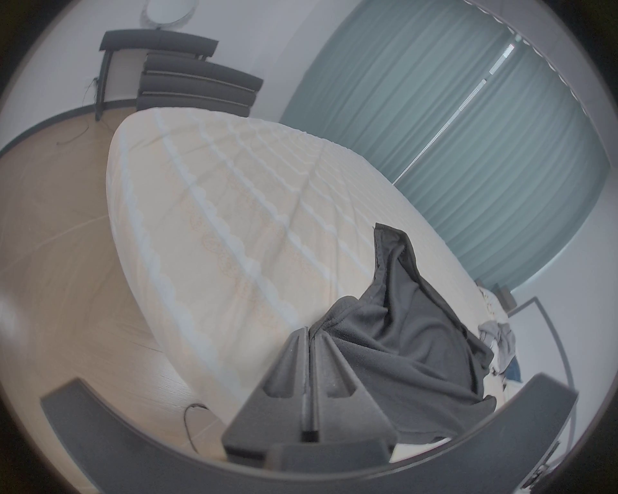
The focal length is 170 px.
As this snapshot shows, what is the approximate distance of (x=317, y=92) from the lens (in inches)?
58.29

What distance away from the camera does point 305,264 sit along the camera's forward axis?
194 millimetres

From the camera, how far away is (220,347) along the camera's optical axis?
0.103 meters

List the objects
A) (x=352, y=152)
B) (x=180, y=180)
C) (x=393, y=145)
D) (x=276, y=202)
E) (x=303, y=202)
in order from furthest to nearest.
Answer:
(x=393, y=145), (x=352, y=152), (x=303, y=202), (x=276, y=202), (x=180, y=180)

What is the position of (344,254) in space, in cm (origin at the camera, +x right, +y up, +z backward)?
(5.4, -1.2, -24.4)

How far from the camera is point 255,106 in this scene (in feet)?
4.959

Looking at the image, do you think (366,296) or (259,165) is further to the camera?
(259,165)

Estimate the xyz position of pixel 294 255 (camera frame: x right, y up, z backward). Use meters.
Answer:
(-0.016, -0.011, -0.194)

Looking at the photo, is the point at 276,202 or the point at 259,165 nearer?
the point at 276,202

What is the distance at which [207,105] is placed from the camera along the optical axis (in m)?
1.116

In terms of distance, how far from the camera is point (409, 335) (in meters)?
0.210

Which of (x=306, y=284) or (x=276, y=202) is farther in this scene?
(x=276, y=202)

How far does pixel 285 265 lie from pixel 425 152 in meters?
1.684

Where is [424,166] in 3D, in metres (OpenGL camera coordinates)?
(1.041, 0.719, -1.218)

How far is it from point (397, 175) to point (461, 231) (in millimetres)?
805

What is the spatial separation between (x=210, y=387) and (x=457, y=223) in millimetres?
1839

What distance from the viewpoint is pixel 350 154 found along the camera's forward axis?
0.950 metres

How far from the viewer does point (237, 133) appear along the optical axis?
0.306 meters

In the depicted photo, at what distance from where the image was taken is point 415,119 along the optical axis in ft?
3.603

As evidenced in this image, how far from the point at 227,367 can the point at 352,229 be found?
10.95 inches

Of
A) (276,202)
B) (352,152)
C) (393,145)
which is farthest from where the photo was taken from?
(393,145)

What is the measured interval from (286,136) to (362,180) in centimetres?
33.2

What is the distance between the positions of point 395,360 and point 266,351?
0.126m
